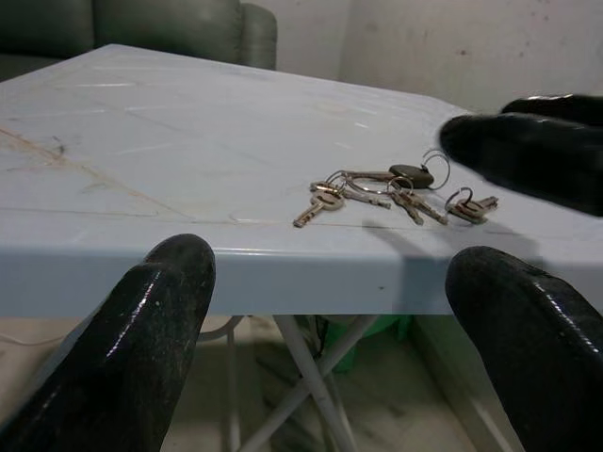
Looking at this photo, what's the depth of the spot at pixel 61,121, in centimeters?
It's roughly 33.5 cm from the lens.

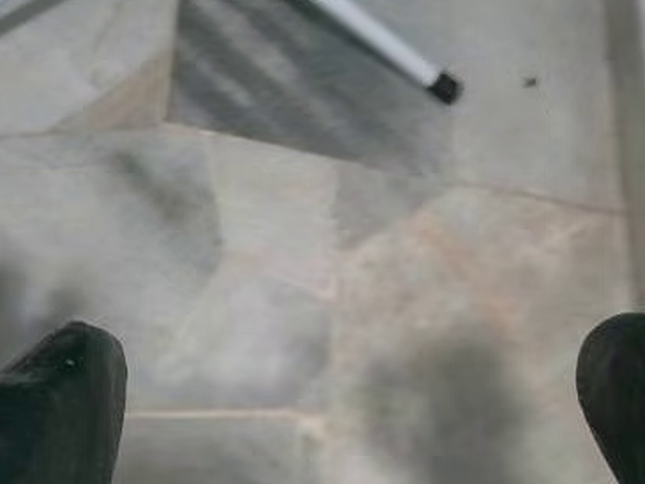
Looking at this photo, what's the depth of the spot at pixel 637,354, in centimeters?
It's roughly 8.8 cm from the lens.

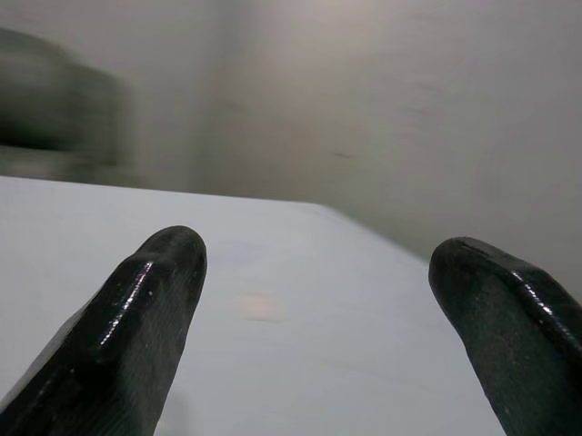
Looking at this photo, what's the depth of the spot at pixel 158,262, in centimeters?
It's roughly 7.4 cm from the lens.

